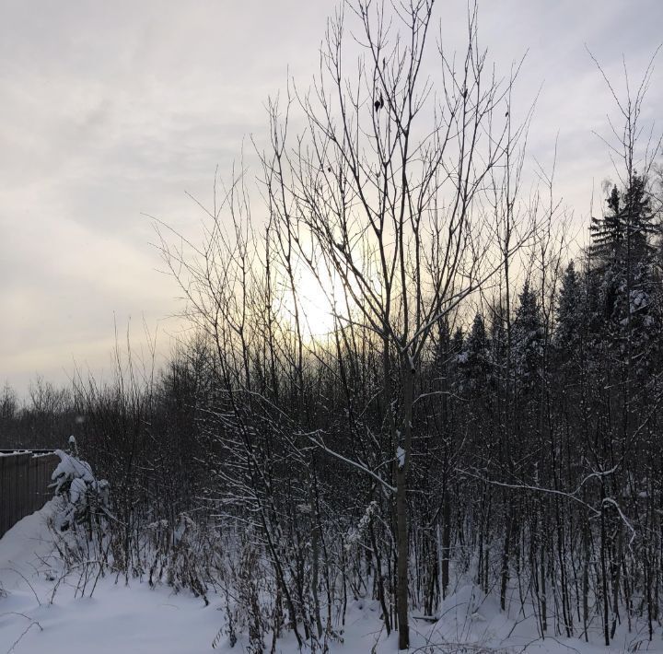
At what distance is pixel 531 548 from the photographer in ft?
24.0

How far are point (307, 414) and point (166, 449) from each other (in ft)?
46.2

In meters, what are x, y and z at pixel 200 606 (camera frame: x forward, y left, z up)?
(6.22, 1.46, -3.10)

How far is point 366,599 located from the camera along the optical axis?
23.5 feet

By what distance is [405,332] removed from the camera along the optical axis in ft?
12.1

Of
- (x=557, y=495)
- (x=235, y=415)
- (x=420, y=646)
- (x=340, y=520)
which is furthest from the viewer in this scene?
(x=340, y=520)

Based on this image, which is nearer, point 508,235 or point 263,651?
point 263,651

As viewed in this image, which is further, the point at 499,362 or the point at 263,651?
the point at 499,362

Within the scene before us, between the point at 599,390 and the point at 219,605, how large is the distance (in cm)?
488

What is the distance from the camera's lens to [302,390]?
5.27m

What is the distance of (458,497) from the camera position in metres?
9.14

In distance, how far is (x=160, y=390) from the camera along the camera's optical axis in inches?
930

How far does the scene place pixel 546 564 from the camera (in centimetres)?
867

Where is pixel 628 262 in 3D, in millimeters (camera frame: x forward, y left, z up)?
(5754, -3049, 657)

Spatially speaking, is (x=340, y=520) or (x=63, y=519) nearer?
(x=340, y=520)

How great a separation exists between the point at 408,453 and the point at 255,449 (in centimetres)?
262

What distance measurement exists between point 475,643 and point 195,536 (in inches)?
263

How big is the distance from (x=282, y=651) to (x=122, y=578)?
12.1 feet

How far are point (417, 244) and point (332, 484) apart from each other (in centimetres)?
698

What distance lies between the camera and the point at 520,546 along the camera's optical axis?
29.0ft

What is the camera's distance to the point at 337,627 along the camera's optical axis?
5547 millimetres

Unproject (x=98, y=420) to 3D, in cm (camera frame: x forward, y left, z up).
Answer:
(1272, 528, -212)

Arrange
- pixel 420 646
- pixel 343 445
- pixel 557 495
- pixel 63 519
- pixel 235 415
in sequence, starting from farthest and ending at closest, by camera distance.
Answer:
pixel 63 519 > pixel 343 445 > pixel 557 495 > pixel 235 415 > pixel 420 646
